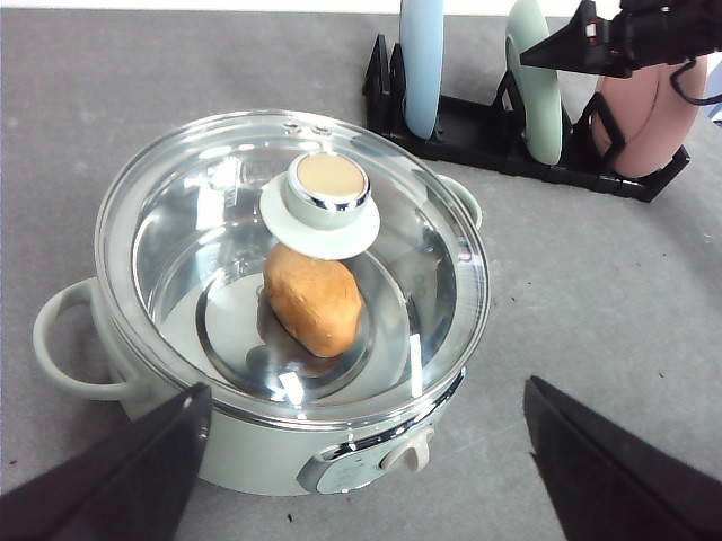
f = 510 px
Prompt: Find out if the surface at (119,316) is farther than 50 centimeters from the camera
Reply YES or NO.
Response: NO

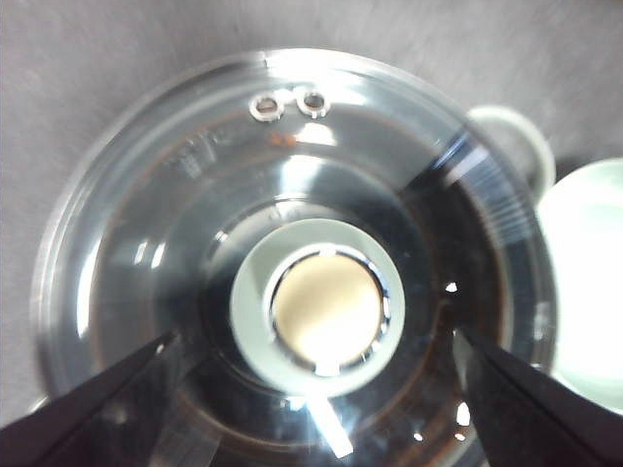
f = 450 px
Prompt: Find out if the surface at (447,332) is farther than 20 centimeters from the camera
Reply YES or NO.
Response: YES

